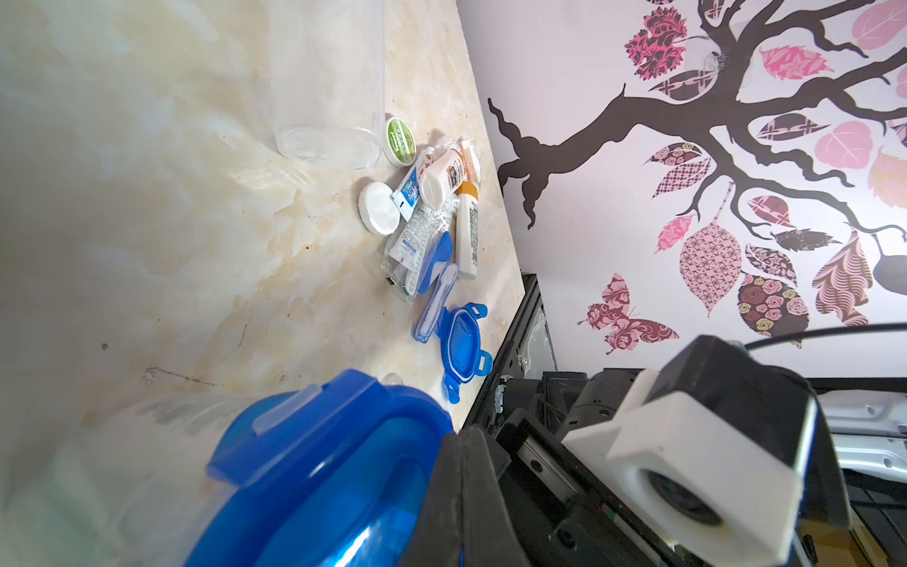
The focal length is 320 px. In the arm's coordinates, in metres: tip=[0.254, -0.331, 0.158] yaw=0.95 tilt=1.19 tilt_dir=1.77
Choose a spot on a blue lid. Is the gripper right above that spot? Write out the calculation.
Blue lid: at (467, 361)
Going straight down, the gripper lands at: (215, 416)
Offset right in the picture ~ 0.285 m
Offset up in the picture ~ 0.031 m
Picture right, in the arm's axes = (cos(yaw), sin(yaw)) = (cos(0.95), sin(0.95)) = (0.582, 0.813)
Picture up, in the arm's axes = (-sin(yaw), cos(yaw)) = (-0.813, 0.582)
Move = offset right * picture right + offset up * picture up = 0.285 * (0.582, 0.813) + 0.031 * (-0.813, 0.582) = (0.141, 0.250) m
Target = tip + move = (0.254, -0.331) + (0.141, 0.250) = (0.395, -0.081) m
Length of the move = sqrt(0.141**2 + 0.250**2) = 0.287 m
Lined up (within 0.02 m)? 0.287 >= 0.02, so no
